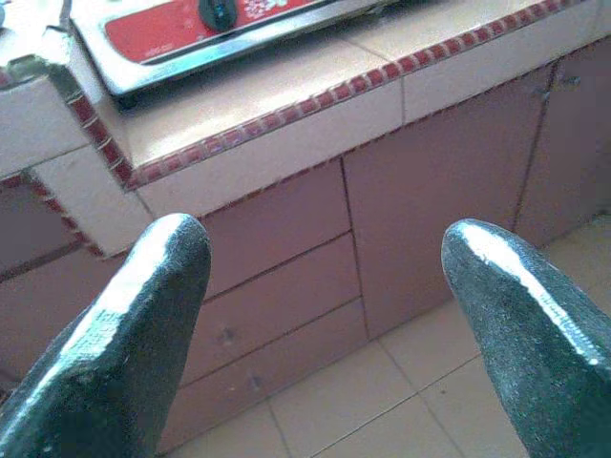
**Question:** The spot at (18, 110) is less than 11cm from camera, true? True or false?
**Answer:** false

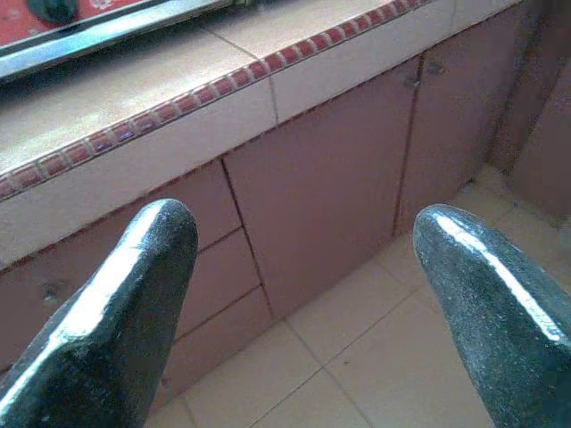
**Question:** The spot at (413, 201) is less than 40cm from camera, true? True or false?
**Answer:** false

